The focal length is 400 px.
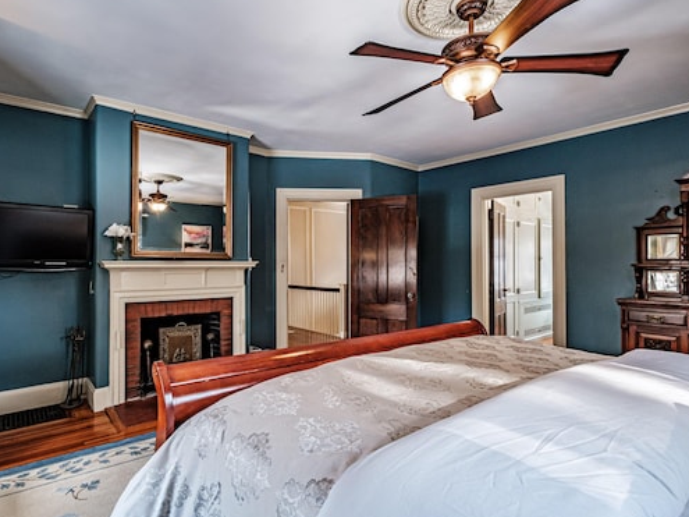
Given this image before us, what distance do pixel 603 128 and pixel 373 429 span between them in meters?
4.17

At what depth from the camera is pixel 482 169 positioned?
4972mm

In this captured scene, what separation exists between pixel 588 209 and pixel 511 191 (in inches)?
31.1

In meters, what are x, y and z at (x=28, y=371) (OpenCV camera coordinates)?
(-2.58, 0.92, 3.09)

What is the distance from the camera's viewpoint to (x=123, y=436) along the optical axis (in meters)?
2.65

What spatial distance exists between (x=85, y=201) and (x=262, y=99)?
179cm

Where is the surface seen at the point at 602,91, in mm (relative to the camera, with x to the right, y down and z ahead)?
(1972, -1293, 3313)

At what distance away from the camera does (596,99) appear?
3.47 m

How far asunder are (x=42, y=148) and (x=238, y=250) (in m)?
1.86

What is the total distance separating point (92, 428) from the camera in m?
2.76

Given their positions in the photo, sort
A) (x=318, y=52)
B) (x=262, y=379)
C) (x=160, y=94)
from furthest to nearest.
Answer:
1. (x=160, y=94)
2. (x=318, y=52)
3. (x=262, y=379)

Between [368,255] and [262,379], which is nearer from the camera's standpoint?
[262,379]

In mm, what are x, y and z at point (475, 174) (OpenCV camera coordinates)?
(1555, -1009, 5038)

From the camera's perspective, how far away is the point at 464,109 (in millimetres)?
3572

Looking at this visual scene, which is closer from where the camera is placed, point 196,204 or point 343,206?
point 196,204

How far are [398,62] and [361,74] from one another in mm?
292

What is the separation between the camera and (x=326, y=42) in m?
2.41

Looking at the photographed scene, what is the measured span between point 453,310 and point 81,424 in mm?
4102

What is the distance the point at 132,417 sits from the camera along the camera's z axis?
2.96 metres

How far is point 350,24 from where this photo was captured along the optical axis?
2.24m

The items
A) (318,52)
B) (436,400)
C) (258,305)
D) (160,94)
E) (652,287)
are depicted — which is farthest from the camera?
(258,305)

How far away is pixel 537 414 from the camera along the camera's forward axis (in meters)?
1.02

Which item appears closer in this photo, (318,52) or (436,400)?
(436,400)
